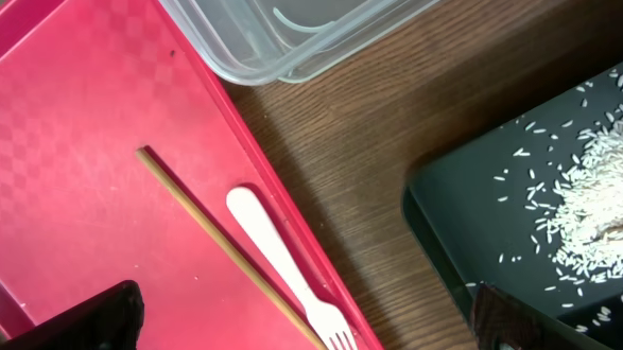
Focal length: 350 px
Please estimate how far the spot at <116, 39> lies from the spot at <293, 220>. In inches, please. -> Measured in 3D, the distance from the spot at <116, 39> to the spot at <293, 220> is 6.8 in.
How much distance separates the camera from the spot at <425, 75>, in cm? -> The distance between the lens and the spot at <425, 75> is 21.3 cm.
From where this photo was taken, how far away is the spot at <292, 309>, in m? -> The spot at <292, 309> is at a depth of 0.268 m.
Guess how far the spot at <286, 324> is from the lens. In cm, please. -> The spot at <286, 324> appears at a camera distance of 27.4 cm.
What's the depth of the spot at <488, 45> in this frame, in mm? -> Measured from the camera, the spot at <488, 45> is 204 mm away.
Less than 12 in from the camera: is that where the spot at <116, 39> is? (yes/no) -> yes
